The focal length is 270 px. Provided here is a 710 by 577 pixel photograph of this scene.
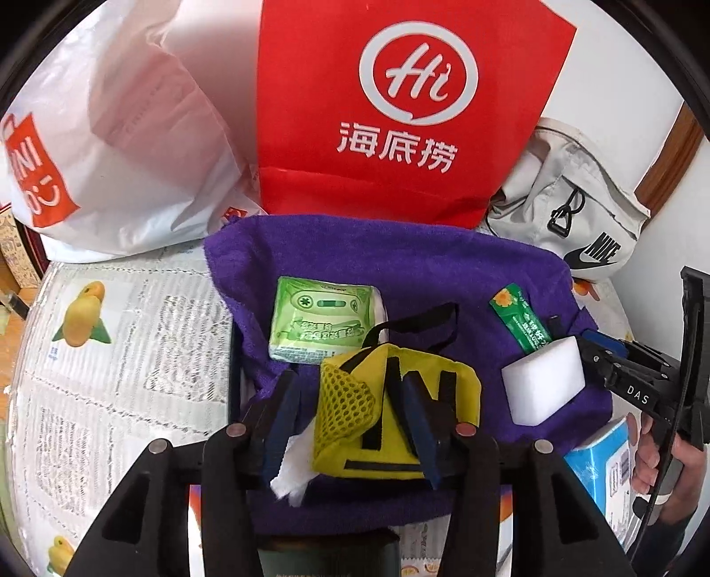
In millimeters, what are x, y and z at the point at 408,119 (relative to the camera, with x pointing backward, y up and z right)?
(-163, 139, 43)

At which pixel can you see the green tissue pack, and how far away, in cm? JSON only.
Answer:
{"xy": [320, 323], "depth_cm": 15.9}

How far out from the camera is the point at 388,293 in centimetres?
21.6

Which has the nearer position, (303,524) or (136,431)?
(303,524)

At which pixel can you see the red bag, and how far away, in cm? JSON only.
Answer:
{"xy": [399, 111], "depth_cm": 15.8}

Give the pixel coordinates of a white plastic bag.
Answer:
(111, 133)

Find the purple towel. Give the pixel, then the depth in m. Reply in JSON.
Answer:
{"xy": [356, 249], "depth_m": 0.214}

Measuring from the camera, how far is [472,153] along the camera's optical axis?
0.185 m

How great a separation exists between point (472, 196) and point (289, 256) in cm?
17.6

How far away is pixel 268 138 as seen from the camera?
178 millimetres

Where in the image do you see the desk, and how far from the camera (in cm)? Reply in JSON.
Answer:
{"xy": [132, 337], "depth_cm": 15.8}

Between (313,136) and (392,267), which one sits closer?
(313,136)

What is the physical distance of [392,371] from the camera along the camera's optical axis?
14.0 centimetres

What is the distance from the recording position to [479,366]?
198 millimetres

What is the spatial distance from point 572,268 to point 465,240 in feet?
0.652

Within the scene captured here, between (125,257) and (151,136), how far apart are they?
132 mm

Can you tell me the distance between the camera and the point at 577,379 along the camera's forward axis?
16.6 centimetres

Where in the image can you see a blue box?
[603,461]

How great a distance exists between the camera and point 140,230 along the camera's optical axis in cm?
15.7

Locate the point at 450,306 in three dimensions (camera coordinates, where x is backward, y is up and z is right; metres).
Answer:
(-0.153, 0.001, 0.058)

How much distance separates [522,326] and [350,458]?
0.200 meters

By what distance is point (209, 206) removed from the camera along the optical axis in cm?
19.2

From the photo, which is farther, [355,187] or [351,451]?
[355,187]
